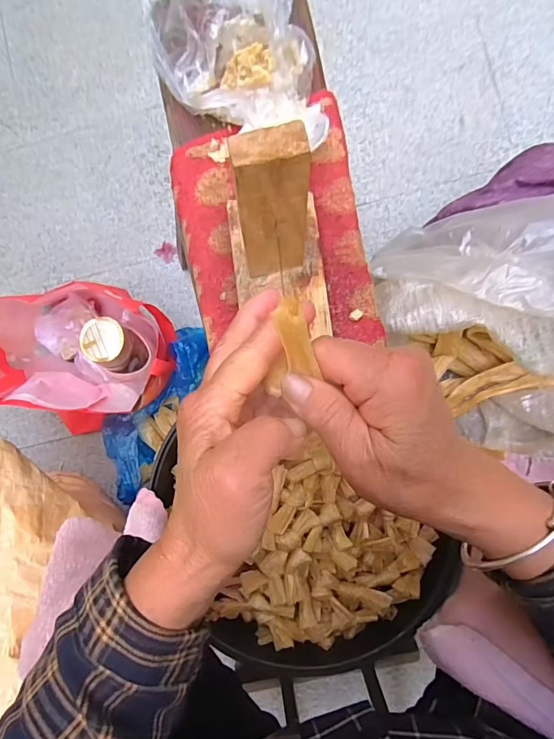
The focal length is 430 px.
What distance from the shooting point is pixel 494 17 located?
0.945 m

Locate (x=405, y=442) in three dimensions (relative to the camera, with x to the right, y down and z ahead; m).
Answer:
(0.055, 0.035, 0.192)

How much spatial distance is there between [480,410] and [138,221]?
0.697m

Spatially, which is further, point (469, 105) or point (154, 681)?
point (469, 105)

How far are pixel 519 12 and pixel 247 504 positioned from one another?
1113 mm

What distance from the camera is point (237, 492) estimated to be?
16.9 cm

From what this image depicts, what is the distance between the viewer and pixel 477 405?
0.585 m

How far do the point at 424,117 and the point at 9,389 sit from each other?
870mm

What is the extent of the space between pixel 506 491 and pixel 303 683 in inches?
26.35

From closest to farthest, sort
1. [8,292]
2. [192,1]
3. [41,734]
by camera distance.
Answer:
1. [41,734]
2. [192,1]
3. [8,292]

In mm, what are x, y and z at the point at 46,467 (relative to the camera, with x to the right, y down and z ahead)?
(-447, 195, 767)

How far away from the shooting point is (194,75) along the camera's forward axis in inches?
15.99

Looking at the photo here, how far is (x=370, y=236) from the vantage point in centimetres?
87.1

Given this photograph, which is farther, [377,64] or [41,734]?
[377,64]

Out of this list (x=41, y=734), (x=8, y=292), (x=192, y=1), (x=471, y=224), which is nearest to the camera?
(x=41, y=734)

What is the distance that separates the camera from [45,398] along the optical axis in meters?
0.636

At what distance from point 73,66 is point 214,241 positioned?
836 millimetres

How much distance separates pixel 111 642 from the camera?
0.627 ft

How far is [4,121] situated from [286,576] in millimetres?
1065

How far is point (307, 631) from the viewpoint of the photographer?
1.310 feet

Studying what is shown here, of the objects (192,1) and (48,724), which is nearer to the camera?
(48,724)

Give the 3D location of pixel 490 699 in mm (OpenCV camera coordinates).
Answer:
(153, 240, 287)

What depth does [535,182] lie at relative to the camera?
1.748 ft
